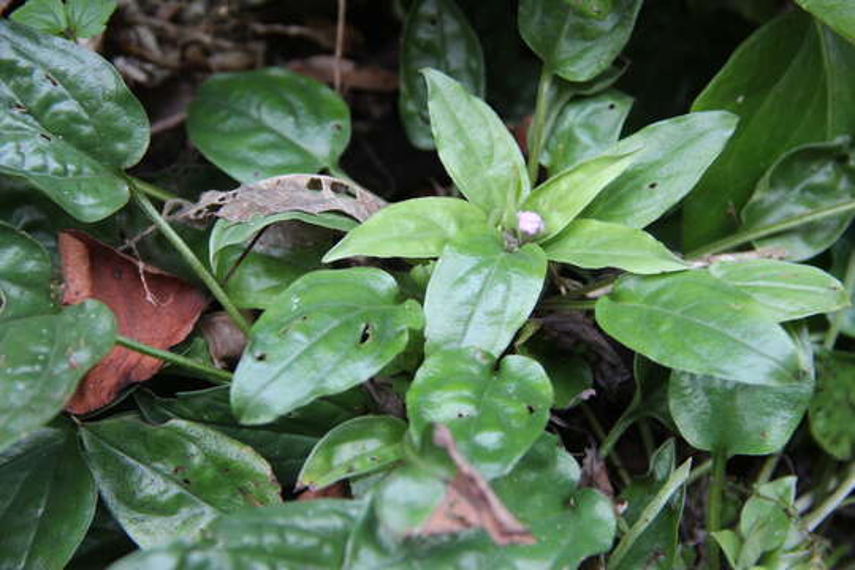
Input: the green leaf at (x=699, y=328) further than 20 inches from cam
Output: No
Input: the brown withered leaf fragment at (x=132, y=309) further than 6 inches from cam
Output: Yes
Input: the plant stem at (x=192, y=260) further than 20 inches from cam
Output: No
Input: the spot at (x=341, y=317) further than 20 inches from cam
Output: No
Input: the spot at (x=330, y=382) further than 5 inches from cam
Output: Yes
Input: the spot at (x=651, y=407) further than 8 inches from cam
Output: Yes
